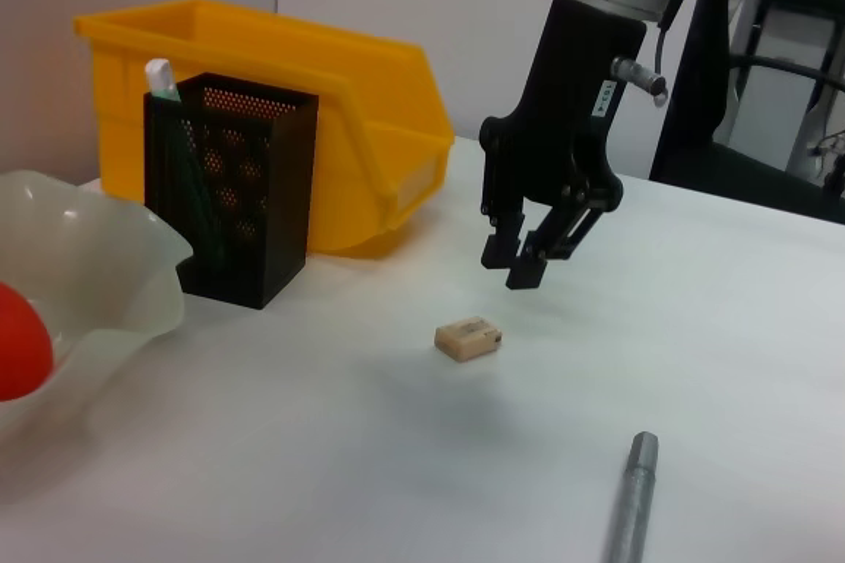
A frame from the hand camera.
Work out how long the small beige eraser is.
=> 3.4 centimeters
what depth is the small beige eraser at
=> 48.5 centimeters
